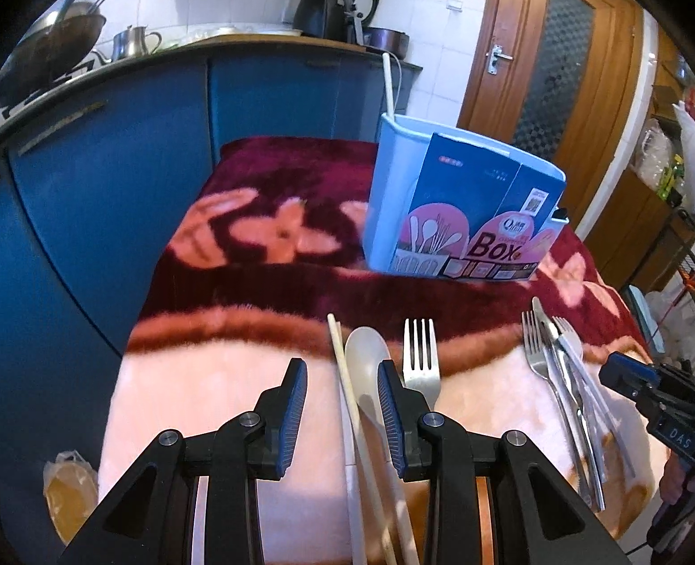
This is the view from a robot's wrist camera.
Input: Is the camera closer to the surface at [316, 254] than to the surface at [154, 296]?
Output: No
Input: Distance of the surface at [518, 202] from the lens, in centimetres?
Output: Close to 17 centimeters.
Input: What's the z-distance of the surface at [570, 350] from the camera, in centimetres?
Output: Depth: 17 centimeters.
